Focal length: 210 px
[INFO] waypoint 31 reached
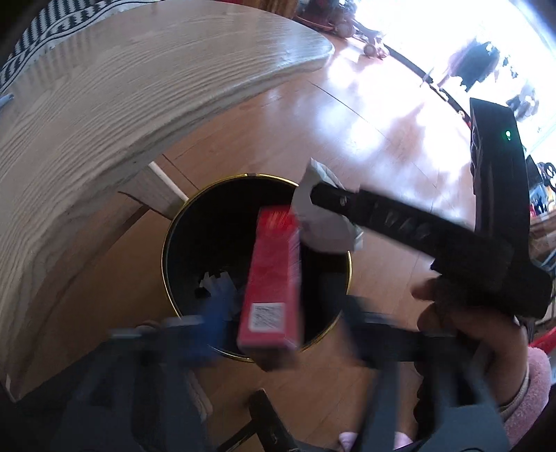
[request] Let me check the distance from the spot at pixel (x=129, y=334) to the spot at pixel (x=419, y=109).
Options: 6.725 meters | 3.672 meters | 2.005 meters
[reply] 2.005 meters
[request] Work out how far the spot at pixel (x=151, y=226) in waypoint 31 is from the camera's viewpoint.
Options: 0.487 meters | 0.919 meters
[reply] 0.487 meters
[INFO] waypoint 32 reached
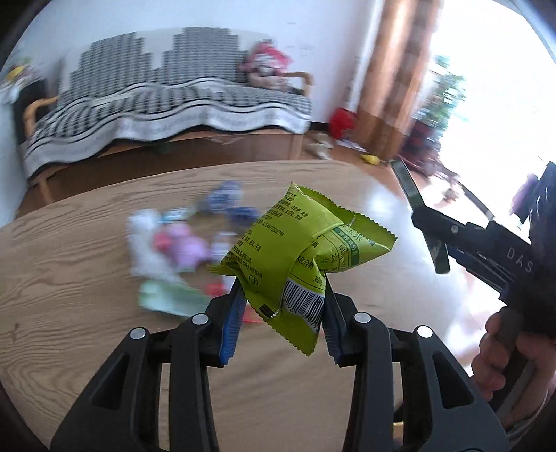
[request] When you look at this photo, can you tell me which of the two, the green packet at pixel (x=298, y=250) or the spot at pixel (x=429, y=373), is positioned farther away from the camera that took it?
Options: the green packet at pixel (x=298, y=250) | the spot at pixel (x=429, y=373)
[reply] the green packet at pixel (x=298, y=250)
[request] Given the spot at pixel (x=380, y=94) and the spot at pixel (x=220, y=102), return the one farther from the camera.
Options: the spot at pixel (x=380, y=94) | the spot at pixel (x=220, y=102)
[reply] the spot at pixel (x=380, y=94)
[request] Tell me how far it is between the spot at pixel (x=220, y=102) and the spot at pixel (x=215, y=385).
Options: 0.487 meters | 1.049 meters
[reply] 1.049 meters
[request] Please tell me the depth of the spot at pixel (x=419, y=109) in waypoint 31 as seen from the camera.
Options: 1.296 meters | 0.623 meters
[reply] 1.296 meters
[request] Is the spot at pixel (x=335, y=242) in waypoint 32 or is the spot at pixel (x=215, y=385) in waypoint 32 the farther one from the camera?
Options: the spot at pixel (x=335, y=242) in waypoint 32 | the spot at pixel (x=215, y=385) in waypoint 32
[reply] the spot at pixel (x=215, y=385) in waypoint 32
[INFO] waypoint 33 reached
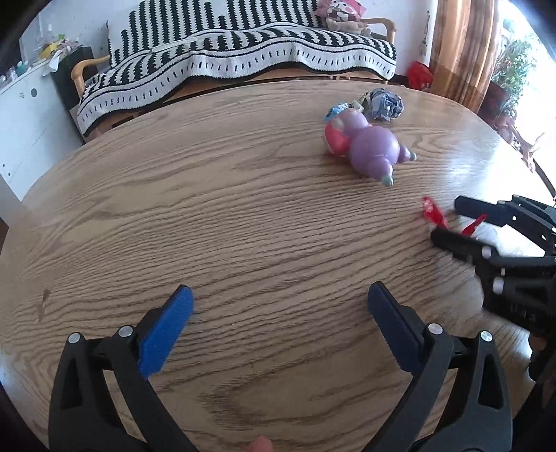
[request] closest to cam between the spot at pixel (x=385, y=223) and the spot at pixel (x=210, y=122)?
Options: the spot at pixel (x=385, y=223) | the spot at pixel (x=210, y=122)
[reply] the spot at pixel (x=385, y=223)
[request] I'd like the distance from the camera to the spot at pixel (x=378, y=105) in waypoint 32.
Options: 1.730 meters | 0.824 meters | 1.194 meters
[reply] 1.730 meters
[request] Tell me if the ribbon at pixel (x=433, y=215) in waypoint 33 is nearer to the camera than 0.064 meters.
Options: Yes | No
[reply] No
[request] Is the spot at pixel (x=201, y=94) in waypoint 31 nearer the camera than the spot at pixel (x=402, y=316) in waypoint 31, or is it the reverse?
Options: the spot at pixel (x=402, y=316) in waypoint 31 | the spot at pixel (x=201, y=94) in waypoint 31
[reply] the spot at pixel (x=201, y=94) in waypoint 31
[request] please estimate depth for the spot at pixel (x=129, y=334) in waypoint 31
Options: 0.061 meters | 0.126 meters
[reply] 0.061 meters
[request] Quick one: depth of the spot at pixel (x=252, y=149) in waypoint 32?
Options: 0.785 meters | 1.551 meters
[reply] 1.551 meters
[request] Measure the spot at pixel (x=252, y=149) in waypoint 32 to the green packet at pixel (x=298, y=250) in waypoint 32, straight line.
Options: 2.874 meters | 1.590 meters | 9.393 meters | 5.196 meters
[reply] 1.590 meters
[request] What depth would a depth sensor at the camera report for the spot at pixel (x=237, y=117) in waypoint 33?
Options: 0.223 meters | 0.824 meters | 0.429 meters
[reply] 0.223 meters
